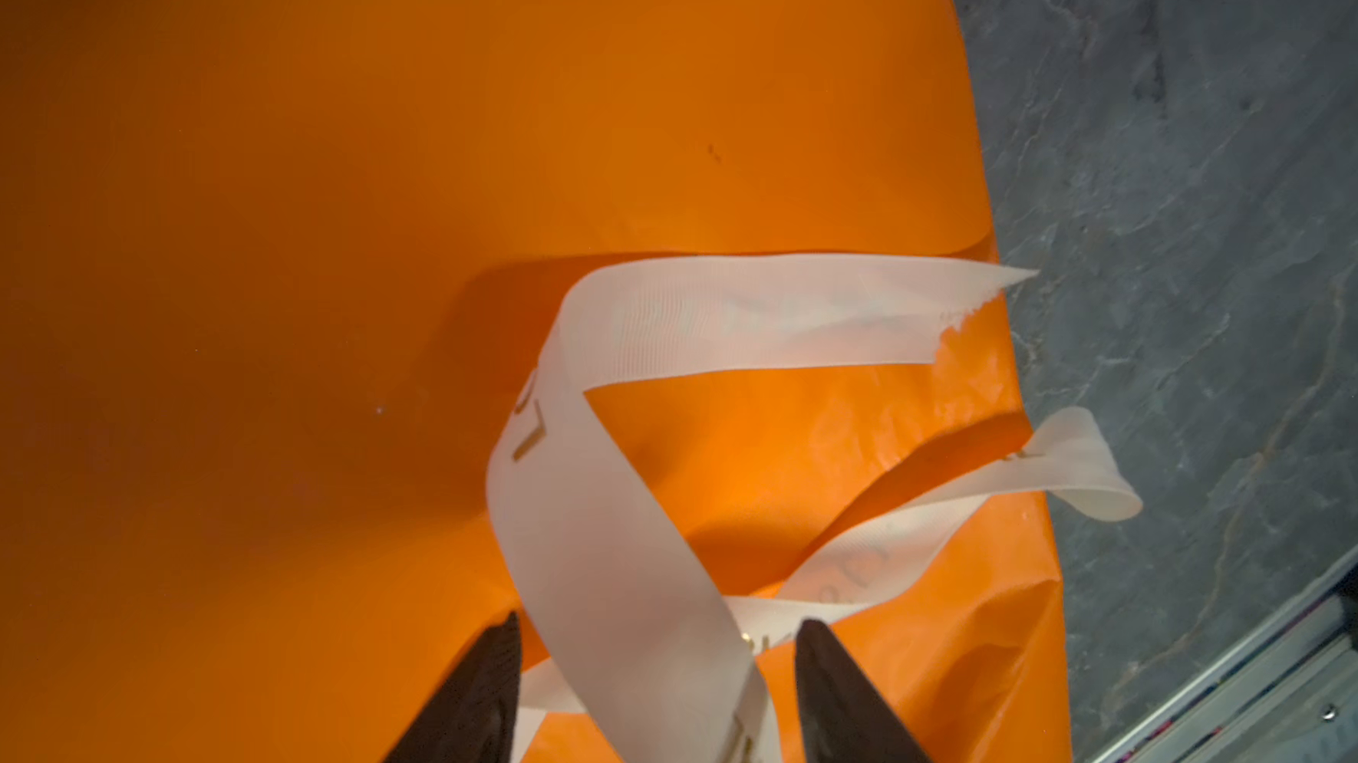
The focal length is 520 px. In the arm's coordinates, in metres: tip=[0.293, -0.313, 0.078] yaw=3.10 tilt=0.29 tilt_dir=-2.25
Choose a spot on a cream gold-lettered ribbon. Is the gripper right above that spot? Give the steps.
Cream gold-lettered ribbon: at (746, 301)
Where the gripper would land: (616, 556)
Offset right in the picture: about 0.029 m
Offset up in the picture: about 0.057 m
Picture right, in the arm's axes = (cos(yaw), sin(yaw)) = (cos(3.10), sin(3.10)) = (-0.999, 0.042)
Picture up, in the arm's axes = (-sin(yaw), cos(yaw)) = (-0.042, -0.999)
Move = offset right * picture right + offset up * picture up = 0.029 * (-0.999, 0.042) + 0.057 * (-0.042, -0.999) = (-0.031, -0.056) m
Target = tip + move = (0.293, -0.313) + (-0.031, -0.056) = (0.262, -0.369) m
Distance to move = sqrt((-0.031)^2 + (-0.056)^2) = 0.064 m
Lined up (within 0.02 m)? 0.064 >= 0.02, so no
